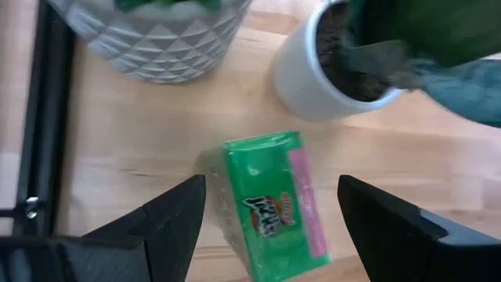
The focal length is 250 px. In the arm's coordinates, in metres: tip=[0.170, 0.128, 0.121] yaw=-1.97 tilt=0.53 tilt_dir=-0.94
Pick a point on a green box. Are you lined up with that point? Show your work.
Green box: at (273, 207)
Where the gripper would land: (265, 185)
Error right in the picture ≈ 0.005 m
Error up in the picture ≈ -0.011 m
Picture right, in the arm's axes = (cos(yaw), sin(yaw)) = (cos(-1.97), sin(-1.97)) = (-0.389, -0.921)
Picture up, in the arm's axes = (-sin(yaw), cos(yaw)) = (0.921, -0.389)
Move = error right × picture right + error up × picture up = 0.005 × (-0.389, -0.921) + (-0.011) × (0.921, -0.389) = (-0.012, 0.000) m
Goal = tip + move = (0.170, 0.128) + (-0.012, 0.000) = (0.158, 0.128) m
Distance to move = √((-0.012)² + 0.000²) = 0.012 m
Lined up (within 0.02 m)? 0.012 < 0.02, so yes
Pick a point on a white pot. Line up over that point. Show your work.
White pot: at (329, 74)
Where the gripper would land: (265, 185)
Error right in the picture ≈ 0.072 m
Error up in the picture ≈ 0.081 m
Picture right, in the arm's axes = (cos(yaw), sin(yaw)) = (cos(-1.97), sin(-1.97)) = (-0.389, -0.921)
Picture up, in the arm's axes = (-sin(yaw), cos(yaw)) = (0.921, -0.389)
Move = error right × picture right + error up × picture up = 0.072 × (-0.389, -0.921) + 0.081 × (0.921, -0.389) = (0.047, -0.098) m
Goal = tip + move = (0.170, 0.128) + (0.047, -0.098) = (0.217, 0.030) m
Distance to move = √(0.047² + (-0.098)²) = 0.109 m
Lined up to begin with (within 0.02 m)? 0.109 ≥ 0.02, so no
